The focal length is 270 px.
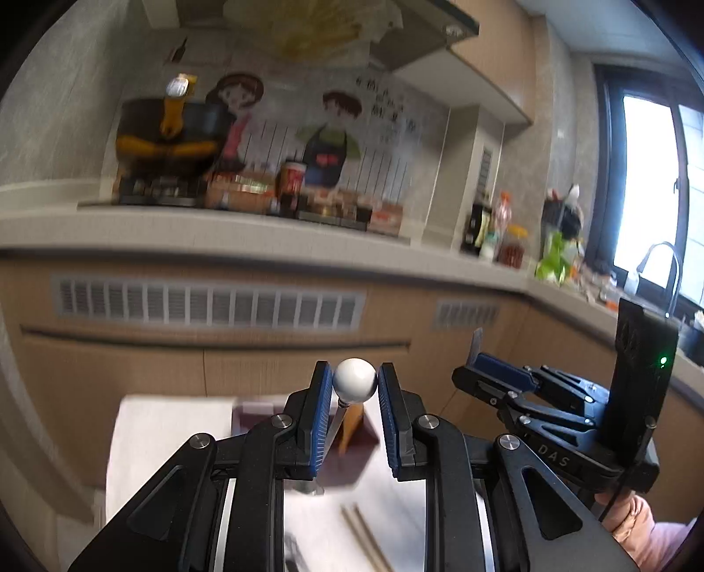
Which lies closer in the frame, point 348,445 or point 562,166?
point 348,445

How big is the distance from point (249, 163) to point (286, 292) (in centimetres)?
63.3

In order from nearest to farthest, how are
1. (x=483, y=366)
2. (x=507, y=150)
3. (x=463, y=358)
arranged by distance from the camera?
(x=483, y=366), (x=463, y=358), (x=507, y=150)

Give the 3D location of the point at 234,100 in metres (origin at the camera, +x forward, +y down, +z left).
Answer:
(0.682, -0.680, 0.408)

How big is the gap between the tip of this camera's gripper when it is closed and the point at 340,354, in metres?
0.42

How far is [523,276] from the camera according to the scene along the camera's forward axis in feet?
2.31

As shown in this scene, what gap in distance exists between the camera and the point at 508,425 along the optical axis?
130 mm

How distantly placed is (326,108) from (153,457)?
1114mm

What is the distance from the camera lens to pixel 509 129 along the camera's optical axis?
932mm

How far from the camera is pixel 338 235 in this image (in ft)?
1.36

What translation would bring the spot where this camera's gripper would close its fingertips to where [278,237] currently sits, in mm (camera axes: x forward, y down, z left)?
(246, -122, 108)

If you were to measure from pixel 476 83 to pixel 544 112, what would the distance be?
370mm

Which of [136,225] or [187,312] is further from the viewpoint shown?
[187,312]

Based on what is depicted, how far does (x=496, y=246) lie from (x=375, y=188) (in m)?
0.54

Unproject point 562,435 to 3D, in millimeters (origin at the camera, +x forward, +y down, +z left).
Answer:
(108, 82, -124)

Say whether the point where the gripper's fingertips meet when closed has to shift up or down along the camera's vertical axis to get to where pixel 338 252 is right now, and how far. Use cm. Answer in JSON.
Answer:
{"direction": "up", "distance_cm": 10.6}

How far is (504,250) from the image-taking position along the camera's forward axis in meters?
0.94

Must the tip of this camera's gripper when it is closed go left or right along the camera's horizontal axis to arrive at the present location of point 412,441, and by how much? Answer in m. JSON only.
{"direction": "right", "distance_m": 0.019}

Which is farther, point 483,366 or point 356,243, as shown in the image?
point 356,243

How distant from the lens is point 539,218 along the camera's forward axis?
87.4 centimetres

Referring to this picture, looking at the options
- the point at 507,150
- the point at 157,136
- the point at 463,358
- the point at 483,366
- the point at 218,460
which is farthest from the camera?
the point at 507,150

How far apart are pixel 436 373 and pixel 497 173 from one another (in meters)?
0.96

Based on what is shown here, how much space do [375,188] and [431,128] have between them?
0.43 metres

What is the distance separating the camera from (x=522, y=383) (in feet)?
0.57

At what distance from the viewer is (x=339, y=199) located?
996mm

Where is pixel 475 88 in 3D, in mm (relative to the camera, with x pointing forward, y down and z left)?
(753, -832, -487)

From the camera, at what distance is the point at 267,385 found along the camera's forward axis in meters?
0.49
